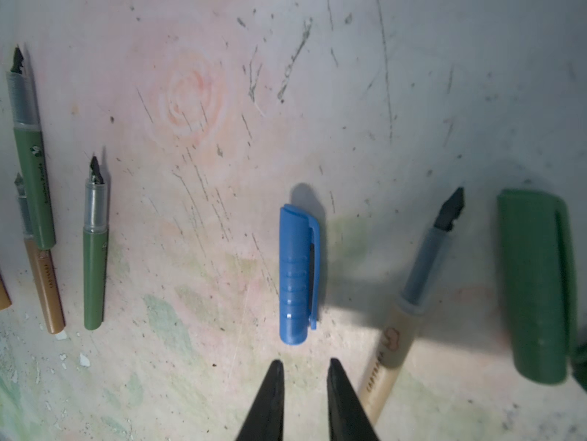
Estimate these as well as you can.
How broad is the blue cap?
1.7 cm.
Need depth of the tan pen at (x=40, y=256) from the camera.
19.0 cm.
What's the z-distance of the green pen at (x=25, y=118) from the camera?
15.9 cm.
